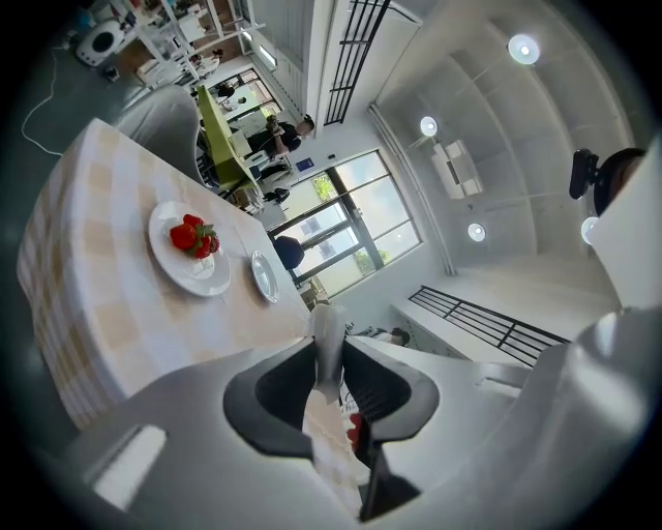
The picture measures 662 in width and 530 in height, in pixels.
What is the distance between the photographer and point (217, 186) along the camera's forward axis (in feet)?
4.098

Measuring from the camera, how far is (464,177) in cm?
296.7

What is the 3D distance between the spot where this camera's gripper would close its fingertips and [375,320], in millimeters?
5205

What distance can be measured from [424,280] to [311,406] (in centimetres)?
571.3

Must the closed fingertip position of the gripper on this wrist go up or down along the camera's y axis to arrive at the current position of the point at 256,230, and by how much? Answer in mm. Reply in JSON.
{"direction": "up", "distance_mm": 175}

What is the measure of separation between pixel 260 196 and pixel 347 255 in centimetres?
285.7

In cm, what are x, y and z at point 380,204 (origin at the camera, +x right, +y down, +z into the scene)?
(158.2, -184.7, 468.8)

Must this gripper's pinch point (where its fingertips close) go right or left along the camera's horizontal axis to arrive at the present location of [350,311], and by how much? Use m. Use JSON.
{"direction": "right", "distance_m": 0.590}

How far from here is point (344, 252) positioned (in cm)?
469.1

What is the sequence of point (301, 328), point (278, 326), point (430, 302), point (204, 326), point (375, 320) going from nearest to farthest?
point (204, 326), point (278, 326), point (301, 328), point (430, 302), point (375, 320)

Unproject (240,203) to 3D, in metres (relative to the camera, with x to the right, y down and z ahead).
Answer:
(-1.730, -1.138, 2.672)

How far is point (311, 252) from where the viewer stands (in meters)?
4.550

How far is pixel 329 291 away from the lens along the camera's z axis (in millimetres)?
4700

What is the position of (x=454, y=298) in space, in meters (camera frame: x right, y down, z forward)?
(3.506, 1.026, 3.684)

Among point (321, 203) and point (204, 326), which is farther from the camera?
point (321, 203)

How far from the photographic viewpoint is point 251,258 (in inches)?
14.05

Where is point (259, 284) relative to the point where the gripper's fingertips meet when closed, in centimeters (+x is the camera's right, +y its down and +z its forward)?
(-16.6, -0.5, 21.8)

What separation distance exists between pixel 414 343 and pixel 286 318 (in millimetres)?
5864

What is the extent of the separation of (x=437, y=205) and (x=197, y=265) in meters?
5.761

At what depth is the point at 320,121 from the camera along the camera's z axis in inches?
128.82

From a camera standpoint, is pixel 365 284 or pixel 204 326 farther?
pixel 365 284

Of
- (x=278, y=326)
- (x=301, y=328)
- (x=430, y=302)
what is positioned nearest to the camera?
(x=278, y=326)

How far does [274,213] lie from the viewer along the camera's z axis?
12.445ft

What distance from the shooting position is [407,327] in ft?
16.209

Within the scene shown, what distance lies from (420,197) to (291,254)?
15.097 ft

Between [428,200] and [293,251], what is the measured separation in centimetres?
460.1
